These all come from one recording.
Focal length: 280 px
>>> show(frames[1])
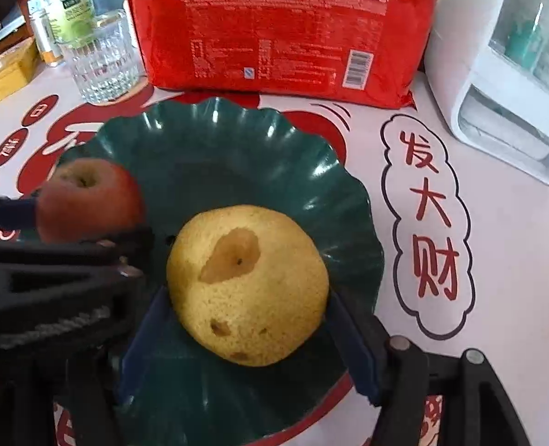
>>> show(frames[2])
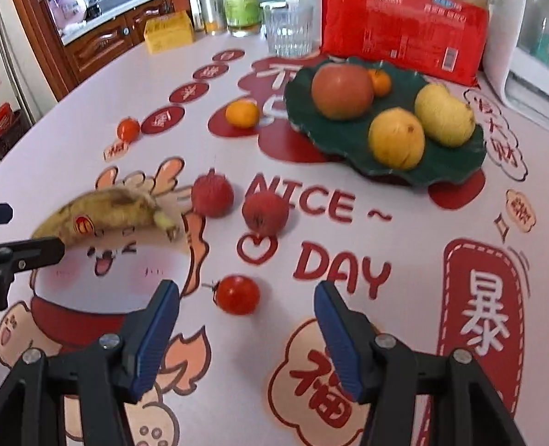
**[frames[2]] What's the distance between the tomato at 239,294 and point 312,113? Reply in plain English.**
The direct distance between the tomato at 239,294 and point 312,113 works out to 20.8 cm.

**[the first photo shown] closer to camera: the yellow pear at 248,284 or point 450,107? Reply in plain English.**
Comparing how far the yellow pear at 248,284 and point 450,107 are from the camera, the nearer is the yellow pear at 248,284.

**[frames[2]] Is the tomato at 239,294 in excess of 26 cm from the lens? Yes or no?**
no

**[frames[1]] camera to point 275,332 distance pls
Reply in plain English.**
Point 275,332 appears at a camera distance of 8.9 cm.

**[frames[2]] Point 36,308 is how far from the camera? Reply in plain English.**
Point 36,308 appears at a camera distance of 17.4 cm.

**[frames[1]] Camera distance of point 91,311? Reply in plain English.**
The scene depth at point 91,311 is 6.4 cm.

